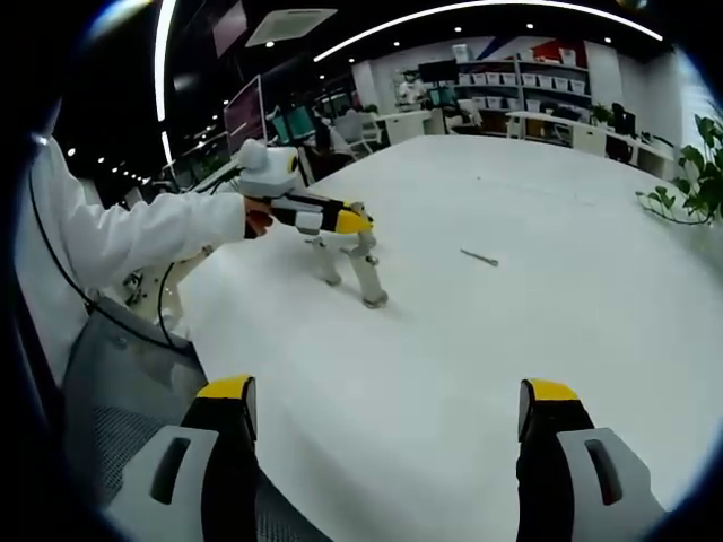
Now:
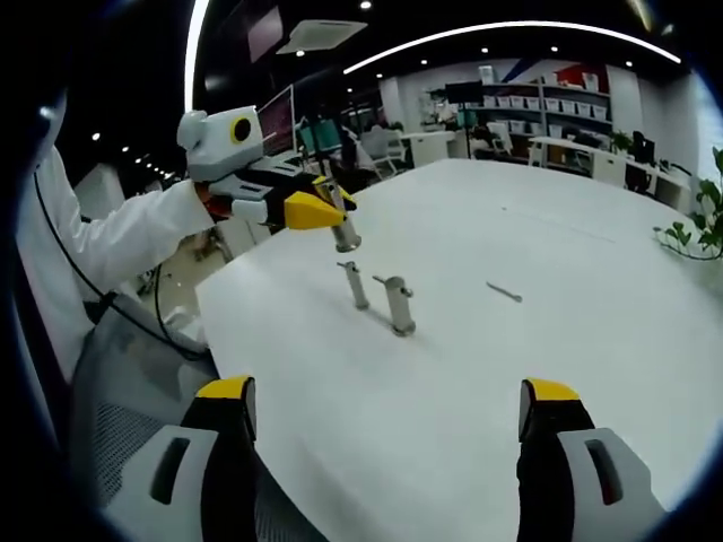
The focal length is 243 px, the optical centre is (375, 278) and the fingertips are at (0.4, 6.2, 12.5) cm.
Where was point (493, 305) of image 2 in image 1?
[469, 273]
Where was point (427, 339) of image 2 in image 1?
[401, 310]
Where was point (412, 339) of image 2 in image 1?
[386, 310]
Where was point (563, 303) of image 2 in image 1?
[543, 267]
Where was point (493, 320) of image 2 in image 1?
[469, 286]
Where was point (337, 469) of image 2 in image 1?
[334, 451]
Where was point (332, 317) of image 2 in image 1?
[305, 296]
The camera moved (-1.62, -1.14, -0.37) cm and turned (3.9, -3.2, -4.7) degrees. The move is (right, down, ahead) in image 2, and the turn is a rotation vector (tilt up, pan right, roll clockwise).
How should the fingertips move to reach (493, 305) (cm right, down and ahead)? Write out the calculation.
Match in image 1: (469, 273)
Lens distortion: small
With the camera's turn undone = (469, 273) rotated by (-3.9, 3.2, 4.7) degrees = (485, 298)
Shift in x = 485 - 493 = -8 px, too small to triangulate
Estimated depth ≈ 25.6 cm
Right of the camera ≈ 13.6 cm
Down from the camera ≈ 3.1 cm
From the fingertips = (right, down, depth) - fingertips = (13.6, 3.1, 25.6) - (0.4, 6.2, 12.5) = (13.2, -3.1, 13.1) cm
Between the fingers? no
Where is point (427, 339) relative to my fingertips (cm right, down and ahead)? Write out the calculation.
Match in image 1: (401, 310)
Lens distortion: too large to triangulate
Estimated depth ≈ 24.0 cm
Right of the camera ≈ 5.3 cm
Down from the camera ≈ 6.2 cm
From the fingertips = (right, down, depth) - fingertips = (5.3, 6.2, 24.0) - (0.4, 6.2, 12.5) = (4.9, 0.0, 11.5) cm
Between the fingers? no
